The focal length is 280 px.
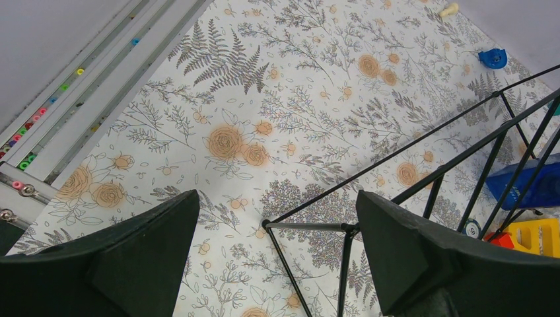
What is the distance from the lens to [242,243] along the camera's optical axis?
0.342m

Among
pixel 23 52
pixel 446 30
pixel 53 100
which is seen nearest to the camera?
pixel 23 52

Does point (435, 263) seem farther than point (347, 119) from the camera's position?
No

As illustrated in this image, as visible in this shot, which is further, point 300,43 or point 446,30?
point 446,30

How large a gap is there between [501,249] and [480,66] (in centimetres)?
60.5

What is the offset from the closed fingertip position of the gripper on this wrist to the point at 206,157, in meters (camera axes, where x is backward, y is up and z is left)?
(-0.199, 0.024, 0.090)

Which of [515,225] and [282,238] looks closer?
[282,238]

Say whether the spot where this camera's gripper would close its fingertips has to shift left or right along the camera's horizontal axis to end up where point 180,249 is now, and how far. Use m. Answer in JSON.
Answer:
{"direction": "left", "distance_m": 0.042}

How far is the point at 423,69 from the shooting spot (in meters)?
0.491

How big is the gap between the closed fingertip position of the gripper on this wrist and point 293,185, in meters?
0.228

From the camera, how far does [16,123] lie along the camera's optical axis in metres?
0.323

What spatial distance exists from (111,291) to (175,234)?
45 millimetres

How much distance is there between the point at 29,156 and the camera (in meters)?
0.309

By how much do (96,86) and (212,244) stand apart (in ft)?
0.784

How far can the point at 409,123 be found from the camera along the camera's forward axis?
18.03 inches

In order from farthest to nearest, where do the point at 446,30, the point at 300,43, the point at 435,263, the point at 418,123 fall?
1. the point at 446,30
2. the point at 418,123
3. the point at 300,43
4. the point at 435,263

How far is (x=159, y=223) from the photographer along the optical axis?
10.2cm

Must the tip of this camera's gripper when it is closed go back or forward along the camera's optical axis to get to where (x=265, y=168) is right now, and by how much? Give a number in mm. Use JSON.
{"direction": "forward", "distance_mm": 220}

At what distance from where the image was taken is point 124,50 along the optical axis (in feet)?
1.185

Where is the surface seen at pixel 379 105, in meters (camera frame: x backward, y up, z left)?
(-0.446, 0.089, -0.154)

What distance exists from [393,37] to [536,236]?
16.50 inches

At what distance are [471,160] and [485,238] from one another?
130 mm

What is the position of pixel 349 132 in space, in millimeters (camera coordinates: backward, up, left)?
(-419, 43, -101)

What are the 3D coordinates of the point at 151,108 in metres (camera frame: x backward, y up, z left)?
(-0.339, 0.064, 0.156)

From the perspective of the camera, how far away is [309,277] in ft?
1.181

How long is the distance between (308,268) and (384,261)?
26.9 centimetres

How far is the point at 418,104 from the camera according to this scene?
1.547 ft
